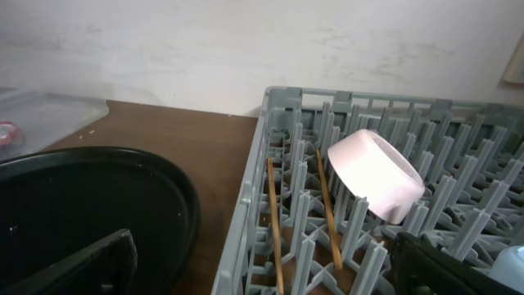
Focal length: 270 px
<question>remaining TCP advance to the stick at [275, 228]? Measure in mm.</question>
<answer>around 164 millimeters</answer>
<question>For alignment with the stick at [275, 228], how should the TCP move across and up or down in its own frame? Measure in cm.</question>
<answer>right 1.7 centimeters, down 13.8 centimeters</answer>
